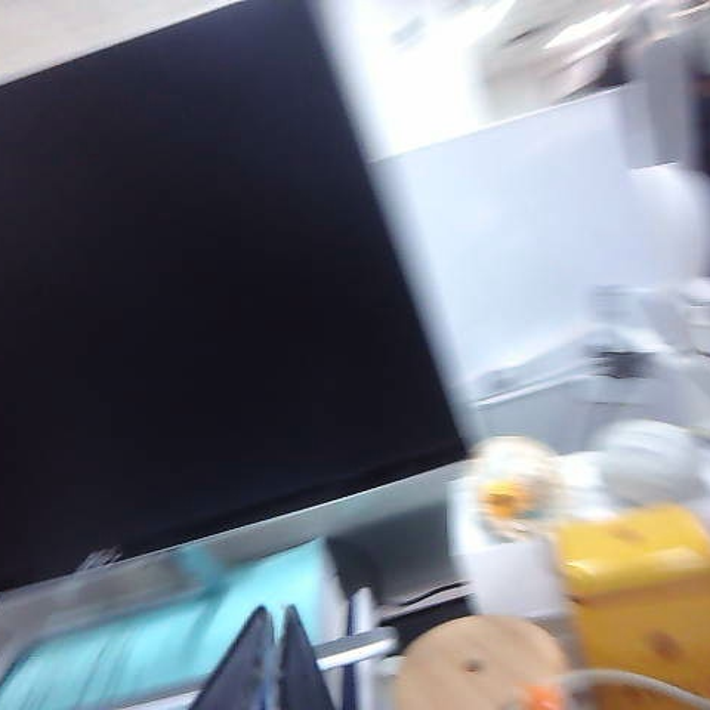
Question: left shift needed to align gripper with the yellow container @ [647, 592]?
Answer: nope

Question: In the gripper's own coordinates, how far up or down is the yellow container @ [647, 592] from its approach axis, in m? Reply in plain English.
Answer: In the gripper frame, the vertical correction needed to align with the yellow container @ [647, 592] is 0.221m down.

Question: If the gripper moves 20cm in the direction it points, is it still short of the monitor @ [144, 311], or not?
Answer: yep

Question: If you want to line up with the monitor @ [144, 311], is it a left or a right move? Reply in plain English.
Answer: The monitor @ [144, 311] lies to the gripper's left.

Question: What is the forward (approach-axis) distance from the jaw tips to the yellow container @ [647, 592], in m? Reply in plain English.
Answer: Ignoring sideways offset, the yellow container @ [647, 592] is ahead of the fingertips along the approach axis by 0.186m.

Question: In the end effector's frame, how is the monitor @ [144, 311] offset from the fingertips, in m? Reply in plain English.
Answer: Measured from the fingertips in the gripper frame, the monitor @ [144, 311] lies 0.121m left, 0.113m down and 0.303m forward.

